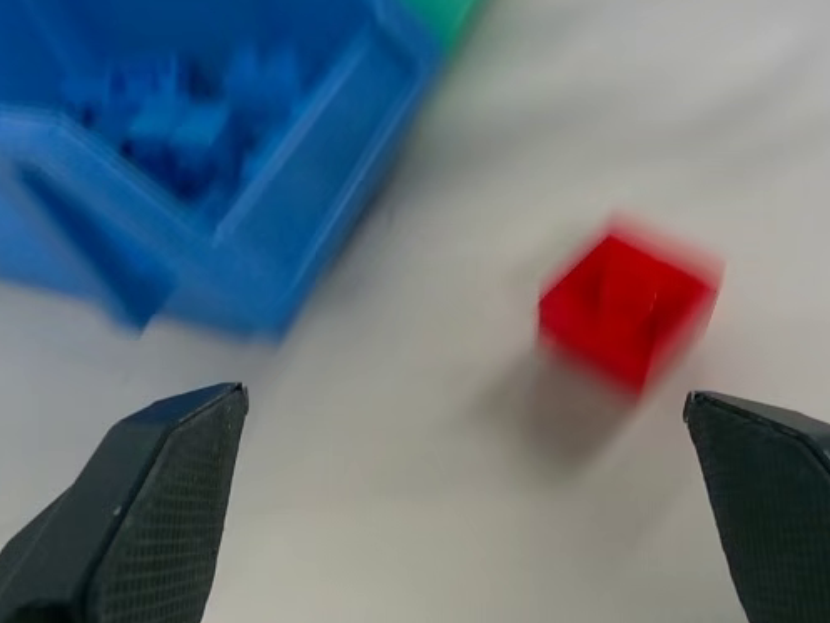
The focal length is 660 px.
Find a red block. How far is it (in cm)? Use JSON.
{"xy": [630, 308], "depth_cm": 16.2}
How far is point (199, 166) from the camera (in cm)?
22.5
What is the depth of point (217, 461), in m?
0.089
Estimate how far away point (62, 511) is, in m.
0.064
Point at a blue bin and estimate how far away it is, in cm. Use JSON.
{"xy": [139, 149], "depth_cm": 23.2}
